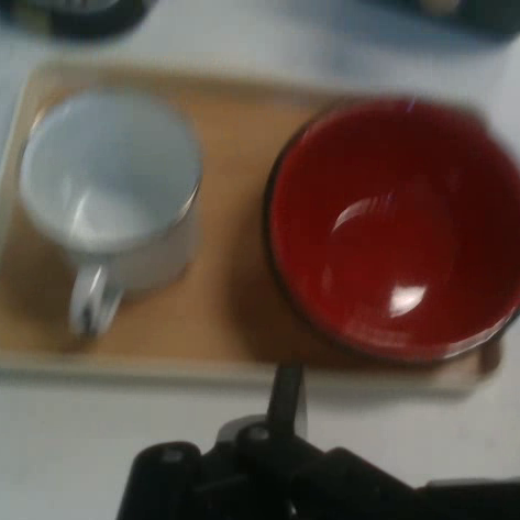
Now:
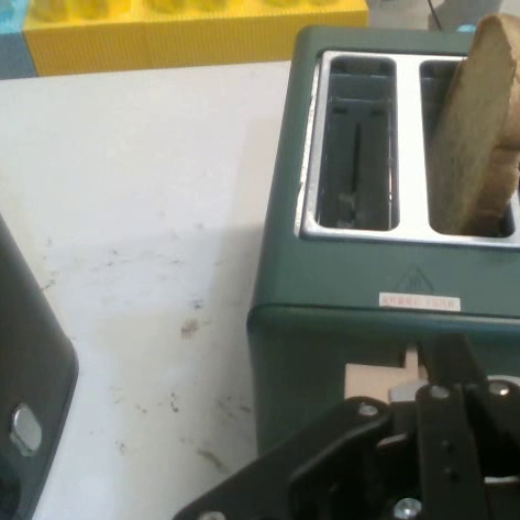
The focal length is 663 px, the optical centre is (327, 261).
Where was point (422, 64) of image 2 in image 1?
out of view
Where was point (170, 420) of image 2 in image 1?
out of view
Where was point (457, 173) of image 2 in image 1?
out of view
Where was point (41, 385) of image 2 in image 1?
out of view
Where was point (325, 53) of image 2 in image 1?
out of view
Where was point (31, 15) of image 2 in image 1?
out of view
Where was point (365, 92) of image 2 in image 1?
out of view
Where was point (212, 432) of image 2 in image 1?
out of view
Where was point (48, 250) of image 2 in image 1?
out of view
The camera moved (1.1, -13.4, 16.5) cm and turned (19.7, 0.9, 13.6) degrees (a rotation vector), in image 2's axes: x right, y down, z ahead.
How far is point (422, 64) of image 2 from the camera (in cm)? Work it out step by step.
In image 1: out of view, so can't triangulate
Estimated depth ~ 36.0 cm
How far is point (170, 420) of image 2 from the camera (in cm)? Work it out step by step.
In image 1: out of view, so can't triangulate
Estimated depth ~ 38.7 cm
